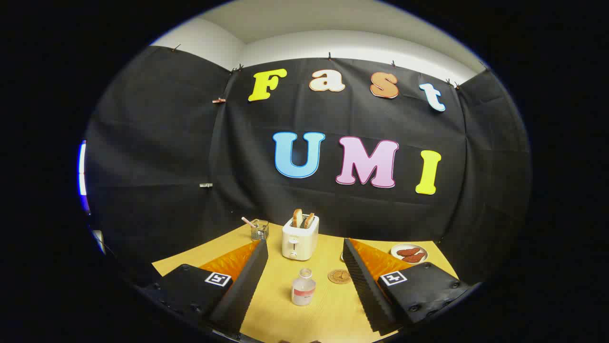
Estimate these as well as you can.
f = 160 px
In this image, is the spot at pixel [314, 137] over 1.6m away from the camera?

No

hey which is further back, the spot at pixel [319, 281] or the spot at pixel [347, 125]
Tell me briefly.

Looks like the spot at pixel [347, 125].

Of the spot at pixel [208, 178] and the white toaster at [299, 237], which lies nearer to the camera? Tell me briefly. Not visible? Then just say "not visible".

The white toaster at [299, 237], it seems.

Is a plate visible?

Yes

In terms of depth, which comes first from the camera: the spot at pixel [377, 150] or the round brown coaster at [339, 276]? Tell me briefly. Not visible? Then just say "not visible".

The round brown coaster at [339, 276] is closest.

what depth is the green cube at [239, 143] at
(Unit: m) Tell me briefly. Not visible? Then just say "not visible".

not visible

